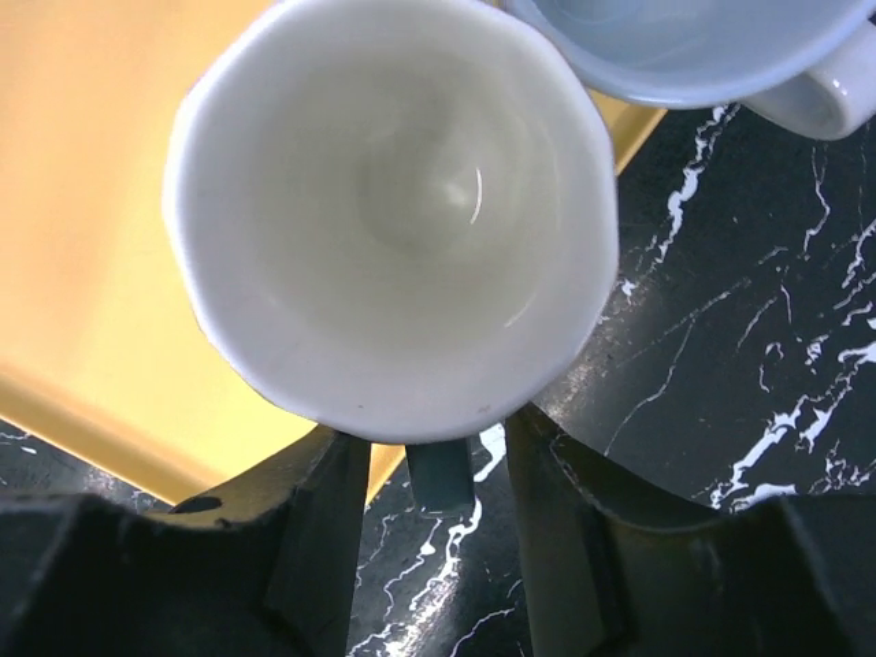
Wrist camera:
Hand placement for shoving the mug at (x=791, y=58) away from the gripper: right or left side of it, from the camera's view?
left

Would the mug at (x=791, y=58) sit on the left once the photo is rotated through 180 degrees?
yes

